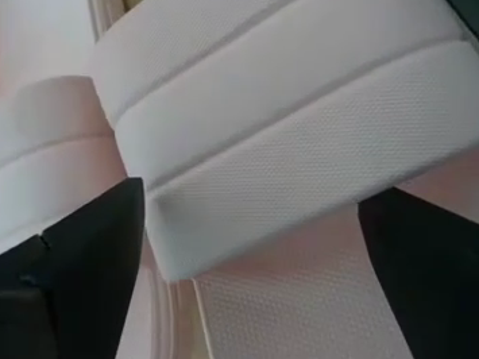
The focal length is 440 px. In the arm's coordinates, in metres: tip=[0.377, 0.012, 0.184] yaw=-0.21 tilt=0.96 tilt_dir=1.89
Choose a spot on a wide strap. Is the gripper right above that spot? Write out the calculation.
Wide strap: pixel (305, 123)
Spot straight below the gripper: (255, 202)
Offset right in the picture: about 0.018 m
Offset up in the picture: about 0.014 m
Picture right, in the arm's axes = (cos(yaw), sin(yaw)) = (cos(-0.21), sin(-0.21)) = (0.978, -0.208)
Picture up, in the arm's axes = (-sin(yaw), cos(yaw)) = (0.208, 0.978)
Move = offset right * picture right + offset up * picture up = 0.018 * (0.978, -0.208) + 0.014 * (0.208, 0.978) = (0.021, 0.010) m
Goal = tip + move = (0.377, 0.012) + (0.021, 0.010) = (0.398, 0.022) m
Length of the move = sqrt(0.021^2 + 0.010^2) = 0.023 m
Lined up (within 0.02 m)? 0.023 >= 0.02, so no
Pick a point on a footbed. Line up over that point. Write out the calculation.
Footbed: pixel (293, 284)
Spot straight below the gripper: (255, 202)
Offset right in the picture: about -0.004 m
Offset up in the picture: about -0.017 m
Picture right, in the arm's axes = (cos(yaw), sin(yaw)) = (cos(-0.21), sin(-0.21)) = (0.978, -0.208)
Picture up, in the arm's axes = (-sin(yaw), cos(yaw)) = (0.208, 0.978)
Move = offset right * picture right + offset up * picture up = -0.004 * (0.978, -0.208) + (-0.017) * (0.208, 0.978) = (-0.007, -0.016) m
Goal = tip + move = (0.377, 0.012) + (-0.007, -0.016) = (0.370, -0.004) m
Length of the move = sqrt((-0.007)^2 + (-0.016)^2) = 0.017 m
Already lined up (within 0.02 m)? 0.017 < 0.02, so yes
